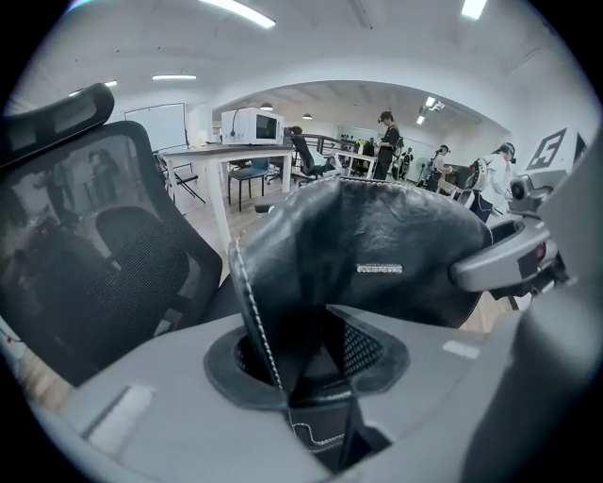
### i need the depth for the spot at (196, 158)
61.5 cm

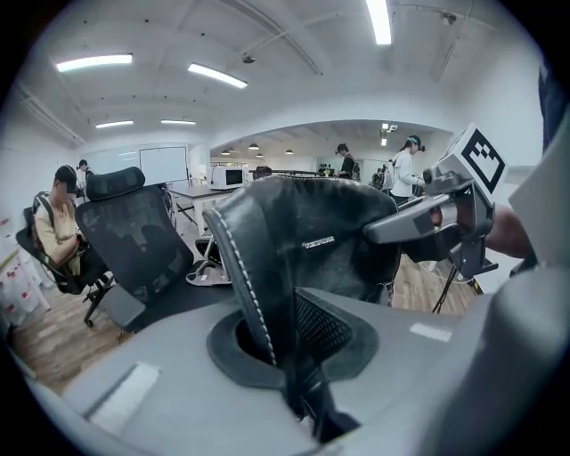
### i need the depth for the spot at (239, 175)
144.0 cm

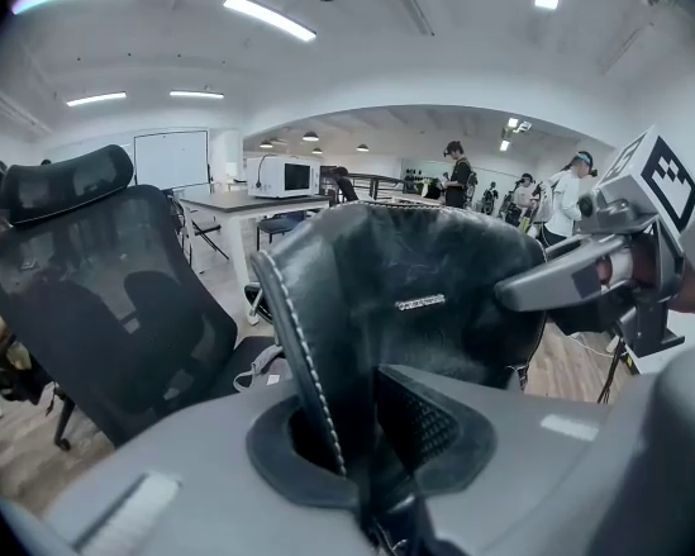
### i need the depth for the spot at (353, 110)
273.0 cm

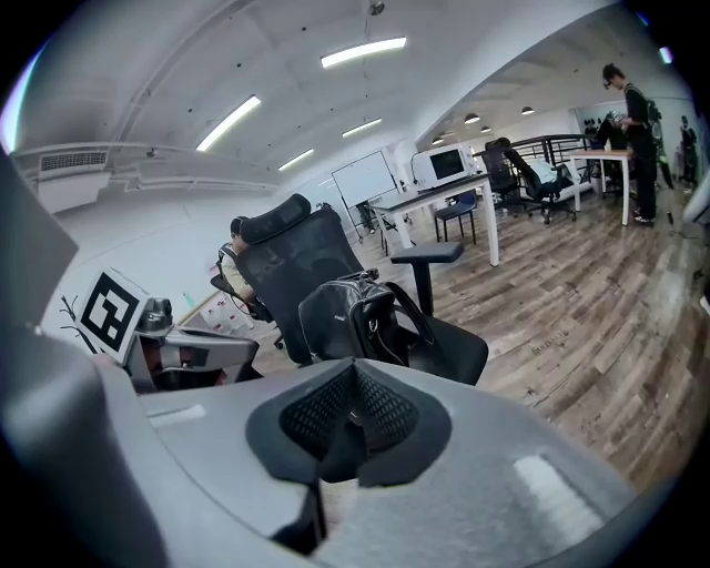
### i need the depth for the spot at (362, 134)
409.7 cm

